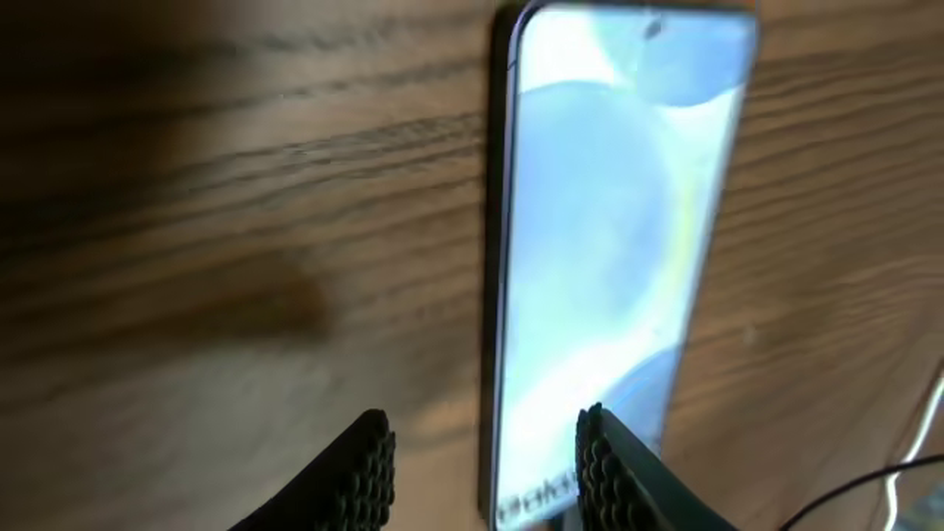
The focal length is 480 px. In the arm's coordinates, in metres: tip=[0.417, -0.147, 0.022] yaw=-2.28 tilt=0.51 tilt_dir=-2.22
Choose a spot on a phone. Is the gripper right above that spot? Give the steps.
Phone: pixel (621, 74)
Spot straight below the gripper: (408, 355)
Error right in the image ≈ 0.050 m
Error up in the image ≈ 0.066 m
Image right, in the arm's axes = (cos(yaw), sin(yaw)) = (cos(-2.28), sin(-2.28)) = (-0.651, -0.759)
Image up, in the arm's axes = (-sin(yaw), cos(yaw)) = (0.759, -0.651)
Move = error right × image right + error up × image up = 0.050 × (-0.651, -0.759) + 0.066 × (0.759, -0.651) = (0.018, -0.081) m
New position = tip + move = (0.417, -0.147) + (0.018, -0.081) = (0.435, -0.228) m
Distance to move = √(0.018² + (-0.081)²) = 0.083 m
Lined up (within 0.02 m)? 0.083 ≥ 0.02, so no
